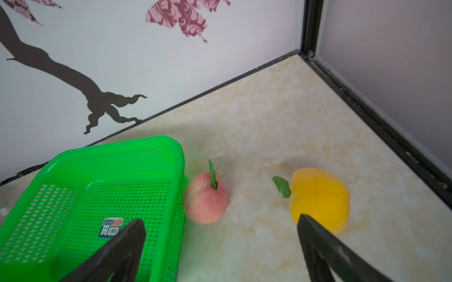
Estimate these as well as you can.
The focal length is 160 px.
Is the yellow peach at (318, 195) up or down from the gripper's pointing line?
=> down
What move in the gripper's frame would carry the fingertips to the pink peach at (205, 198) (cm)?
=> left: 2.5 centimetres, down: 9.3 centimetres and forward: 10.9 centimetres
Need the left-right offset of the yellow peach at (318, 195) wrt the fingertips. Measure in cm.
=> right: 11.5 centimetres
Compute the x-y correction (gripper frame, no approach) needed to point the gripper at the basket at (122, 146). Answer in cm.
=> left: 20.0 centimetres and down: 7.1 centimetres
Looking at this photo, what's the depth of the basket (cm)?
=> 31.7 centimetres
